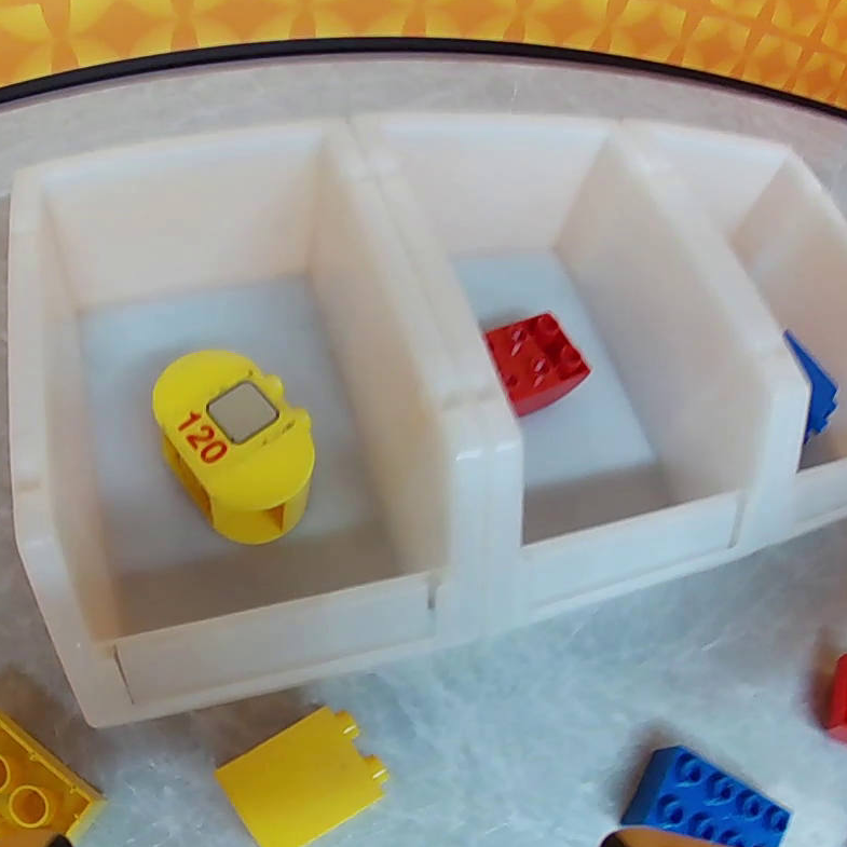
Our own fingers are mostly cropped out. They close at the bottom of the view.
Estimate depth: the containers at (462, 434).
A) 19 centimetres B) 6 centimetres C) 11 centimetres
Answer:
A)
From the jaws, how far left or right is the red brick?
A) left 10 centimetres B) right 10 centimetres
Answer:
B)
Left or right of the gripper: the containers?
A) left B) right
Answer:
B)
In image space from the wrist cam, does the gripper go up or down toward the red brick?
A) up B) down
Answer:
A)
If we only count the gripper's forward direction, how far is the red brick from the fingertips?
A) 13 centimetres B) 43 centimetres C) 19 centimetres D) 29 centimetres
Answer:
C)
